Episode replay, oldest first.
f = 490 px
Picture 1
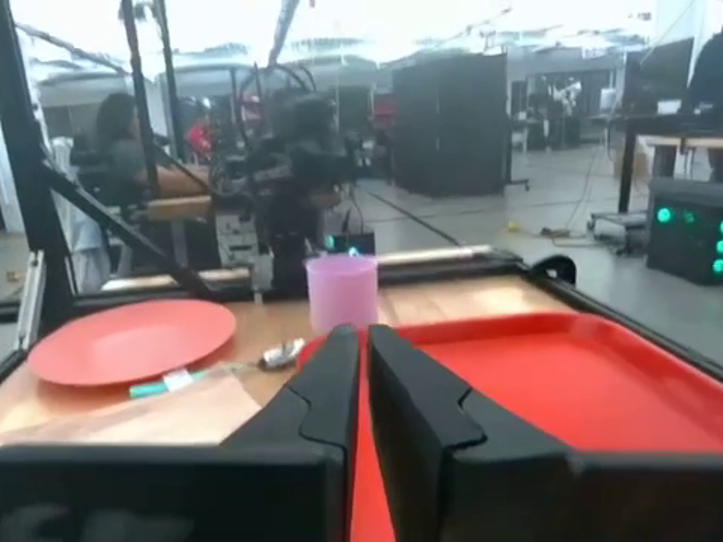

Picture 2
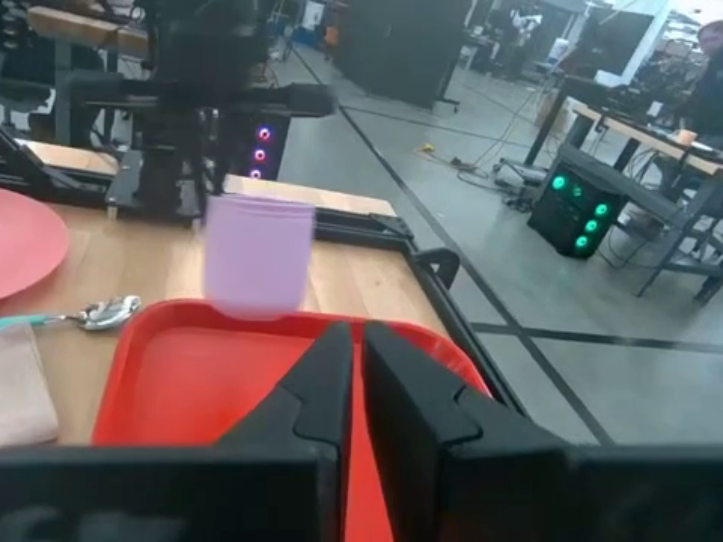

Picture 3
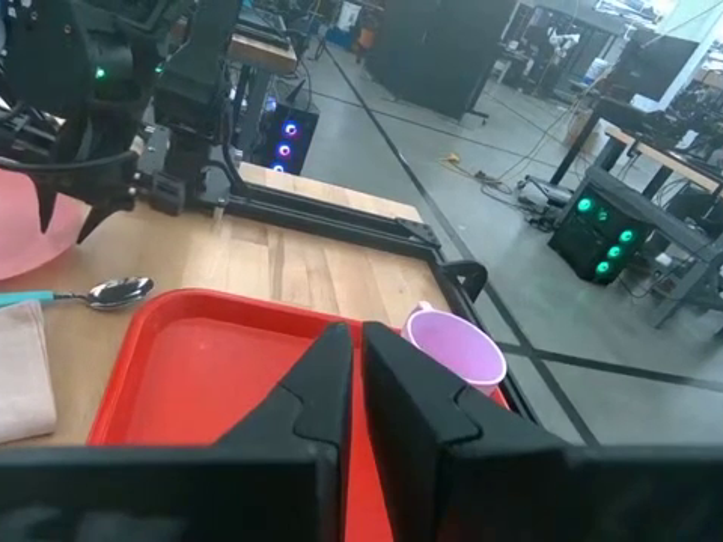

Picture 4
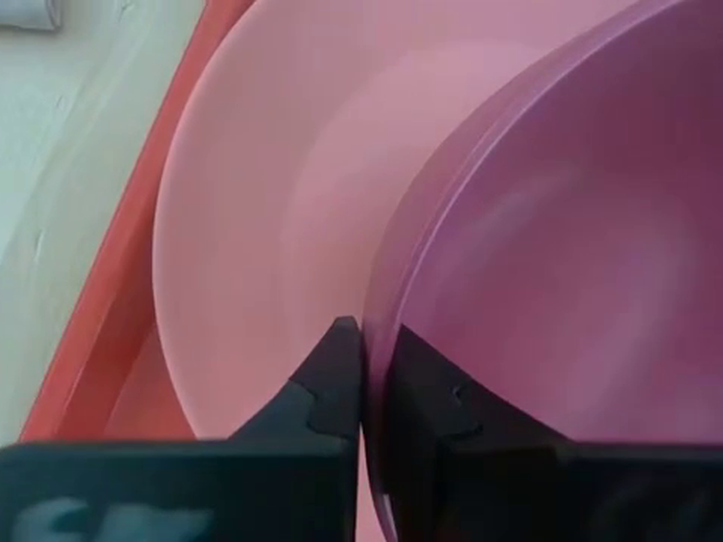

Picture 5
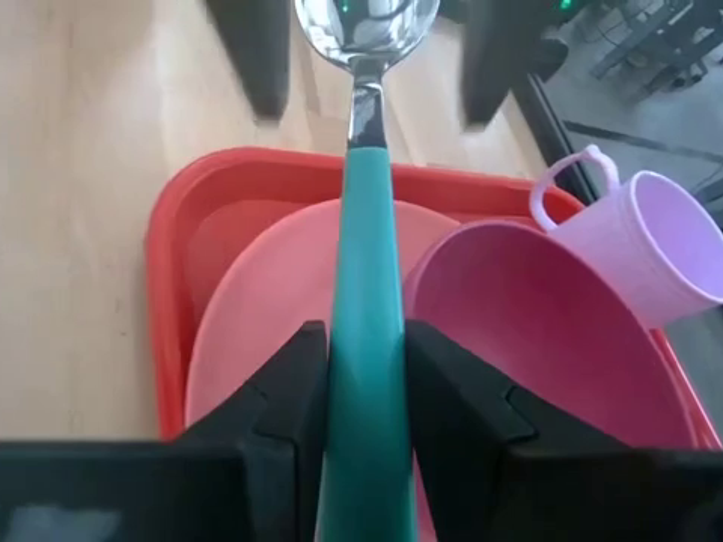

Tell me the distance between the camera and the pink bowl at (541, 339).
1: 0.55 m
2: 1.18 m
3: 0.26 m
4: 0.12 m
3
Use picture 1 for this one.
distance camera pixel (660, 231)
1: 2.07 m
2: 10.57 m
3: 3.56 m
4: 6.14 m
3
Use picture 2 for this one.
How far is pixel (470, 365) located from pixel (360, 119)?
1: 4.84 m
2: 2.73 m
1
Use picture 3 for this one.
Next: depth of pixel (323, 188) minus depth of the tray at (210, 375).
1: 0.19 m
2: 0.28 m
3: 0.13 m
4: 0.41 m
4
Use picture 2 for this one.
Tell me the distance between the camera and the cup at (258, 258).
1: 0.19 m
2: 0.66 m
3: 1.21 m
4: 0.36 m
4
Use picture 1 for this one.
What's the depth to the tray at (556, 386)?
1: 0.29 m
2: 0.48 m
2
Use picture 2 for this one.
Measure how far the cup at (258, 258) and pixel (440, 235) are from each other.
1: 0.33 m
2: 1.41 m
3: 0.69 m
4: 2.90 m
4
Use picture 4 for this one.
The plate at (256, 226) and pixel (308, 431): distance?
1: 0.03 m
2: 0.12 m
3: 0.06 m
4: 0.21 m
2
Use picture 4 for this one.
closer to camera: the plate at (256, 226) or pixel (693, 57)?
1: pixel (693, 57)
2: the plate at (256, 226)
1
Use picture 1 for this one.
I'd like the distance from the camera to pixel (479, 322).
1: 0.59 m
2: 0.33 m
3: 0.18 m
1
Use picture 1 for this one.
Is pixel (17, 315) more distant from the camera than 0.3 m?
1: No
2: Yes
2
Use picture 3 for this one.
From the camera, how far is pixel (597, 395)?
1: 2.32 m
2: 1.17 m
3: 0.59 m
1
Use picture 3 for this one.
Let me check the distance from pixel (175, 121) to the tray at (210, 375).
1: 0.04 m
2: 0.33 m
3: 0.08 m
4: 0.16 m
2
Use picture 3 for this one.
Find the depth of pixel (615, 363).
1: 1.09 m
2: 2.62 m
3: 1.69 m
2
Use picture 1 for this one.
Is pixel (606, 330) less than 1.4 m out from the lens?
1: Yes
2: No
1
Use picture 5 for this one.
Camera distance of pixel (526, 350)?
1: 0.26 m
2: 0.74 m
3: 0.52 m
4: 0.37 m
1
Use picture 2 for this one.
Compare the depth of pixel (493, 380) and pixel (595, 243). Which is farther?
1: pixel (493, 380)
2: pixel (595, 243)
2
